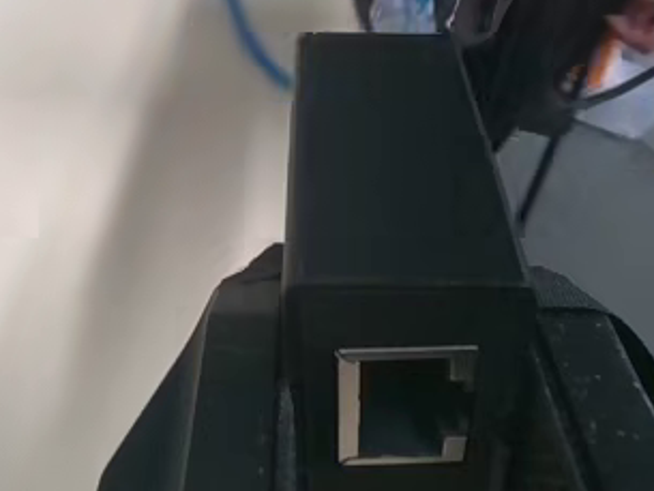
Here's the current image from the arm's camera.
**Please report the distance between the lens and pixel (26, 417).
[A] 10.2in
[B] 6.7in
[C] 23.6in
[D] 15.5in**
[B] 6.7in

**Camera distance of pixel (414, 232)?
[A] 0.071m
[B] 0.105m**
[A] 0.071m

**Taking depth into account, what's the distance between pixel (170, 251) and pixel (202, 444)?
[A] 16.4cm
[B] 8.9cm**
[A] 16.4cm

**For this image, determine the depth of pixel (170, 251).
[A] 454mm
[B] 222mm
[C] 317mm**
[B] 222mm

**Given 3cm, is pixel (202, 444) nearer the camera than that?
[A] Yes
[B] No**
[B] No

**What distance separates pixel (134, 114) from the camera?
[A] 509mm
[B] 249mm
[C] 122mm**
[B] 249mm

